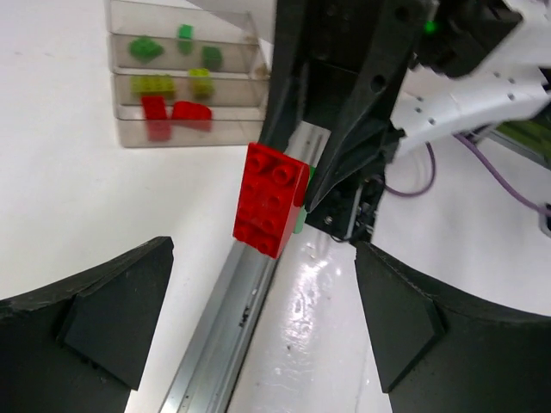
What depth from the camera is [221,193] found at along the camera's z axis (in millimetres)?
482

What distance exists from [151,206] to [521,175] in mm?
752

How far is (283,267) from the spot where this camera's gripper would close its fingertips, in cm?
31.4

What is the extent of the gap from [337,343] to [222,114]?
15.11 inches

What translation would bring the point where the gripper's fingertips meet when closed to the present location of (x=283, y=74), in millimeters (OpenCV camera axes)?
(11, -96, 48)

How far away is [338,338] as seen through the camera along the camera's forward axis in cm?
43.4

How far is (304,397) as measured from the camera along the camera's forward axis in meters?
0.39

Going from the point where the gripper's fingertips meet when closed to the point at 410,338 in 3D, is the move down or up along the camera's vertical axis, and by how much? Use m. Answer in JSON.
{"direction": "down", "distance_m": 0.017}

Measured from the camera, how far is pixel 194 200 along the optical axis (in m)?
0.46

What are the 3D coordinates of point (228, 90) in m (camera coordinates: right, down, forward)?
(-0.074, -0.187, 0.532)

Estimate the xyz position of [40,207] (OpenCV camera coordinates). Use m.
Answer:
(-0.279, -0.002, 0.399)

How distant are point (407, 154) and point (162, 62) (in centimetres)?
46.4

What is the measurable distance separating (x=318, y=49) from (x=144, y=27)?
0.47m

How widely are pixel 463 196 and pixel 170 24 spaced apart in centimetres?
61.1

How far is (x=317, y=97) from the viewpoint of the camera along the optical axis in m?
0.23

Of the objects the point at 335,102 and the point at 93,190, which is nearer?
the point at 335,102

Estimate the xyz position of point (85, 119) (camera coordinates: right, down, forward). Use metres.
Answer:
(-0.266, -0.127, 0.469)

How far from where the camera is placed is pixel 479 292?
1.783 feet

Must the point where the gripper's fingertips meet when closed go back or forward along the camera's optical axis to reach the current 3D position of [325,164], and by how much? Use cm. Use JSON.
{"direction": "forward", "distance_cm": 4.3}

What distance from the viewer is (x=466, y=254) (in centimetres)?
57.3

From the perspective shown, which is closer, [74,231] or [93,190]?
[74,231]

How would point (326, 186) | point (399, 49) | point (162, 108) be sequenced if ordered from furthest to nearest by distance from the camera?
point (162, 108) > point (326, 186) > point (399, 49)

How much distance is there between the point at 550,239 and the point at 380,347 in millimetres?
740

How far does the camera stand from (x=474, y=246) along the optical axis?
58.7 centimetres

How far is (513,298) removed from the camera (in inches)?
22.05

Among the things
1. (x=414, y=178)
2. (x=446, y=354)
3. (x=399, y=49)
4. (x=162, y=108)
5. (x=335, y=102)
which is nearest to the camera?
(x=446, y=354)

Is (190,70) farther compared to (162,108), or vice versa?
(190,70)
